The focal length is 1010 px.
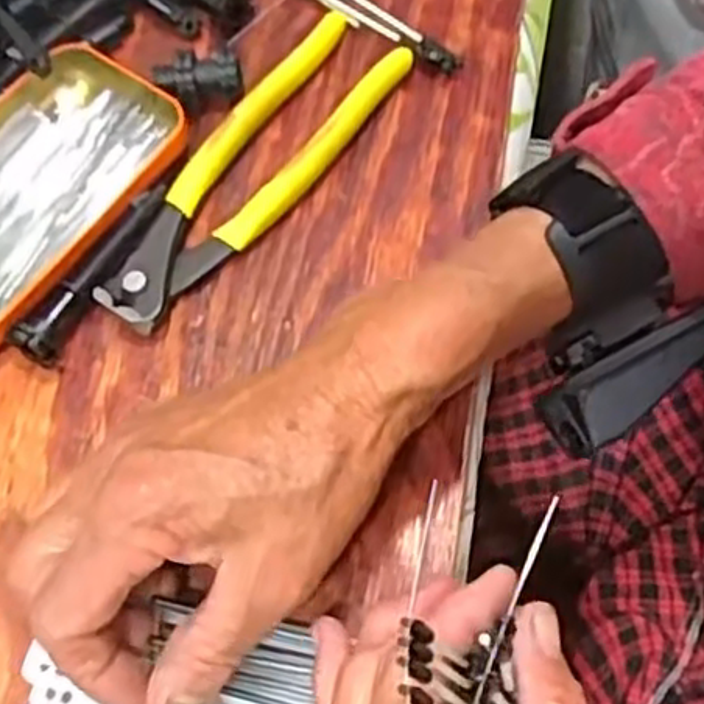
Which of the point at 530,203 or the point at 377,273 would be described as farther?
the point at 377,273

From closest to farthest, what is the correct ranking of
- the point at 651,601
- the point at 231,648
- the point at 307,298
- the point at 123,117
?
the point at 231,648
the point at 307,298
the point at 123,117
the point at 651,601

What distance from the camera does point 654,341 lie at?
0.343 m

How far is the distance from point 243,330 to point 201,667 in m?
0.142

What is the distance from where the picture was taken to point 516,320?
314mm

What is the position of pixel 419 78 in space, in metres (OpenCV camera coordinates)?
(0.030, -0.117, 0.444)

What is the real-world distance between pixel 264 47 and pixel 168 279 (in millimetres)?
124

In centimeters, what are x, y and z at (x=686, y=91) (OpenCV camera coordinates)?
(10.7, -8.3, 32.6)

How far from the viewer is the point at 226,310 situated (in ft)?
1.331

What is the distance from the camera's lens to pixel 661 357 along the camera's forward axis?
1.126 ft

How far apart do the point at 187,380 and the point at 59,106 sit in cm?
14.4

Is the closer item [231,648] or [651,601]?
[231,648]

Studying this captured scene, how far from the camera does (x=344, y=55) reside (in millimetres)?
457

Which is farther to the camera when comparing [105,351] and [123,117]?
[123,117]

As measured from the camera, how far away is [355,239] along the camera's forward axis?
413 mm

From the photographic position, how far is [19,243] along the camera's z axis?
1.401 feet

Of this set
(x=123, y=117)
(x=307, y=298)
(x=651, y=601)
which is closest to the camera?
(x=307, y=298)

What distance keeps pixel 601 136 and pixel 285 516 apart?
15.9cm

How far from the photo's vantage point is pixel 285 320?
401 millimetres

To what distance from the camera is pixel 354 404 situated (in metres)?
0.304

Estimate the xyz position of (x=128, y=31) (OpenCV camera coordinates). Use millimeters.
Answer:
(-99, -142, 467)

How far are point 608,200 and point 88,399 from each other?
21.0 centimetres

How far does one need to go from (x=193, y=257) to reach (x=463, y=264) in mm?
139
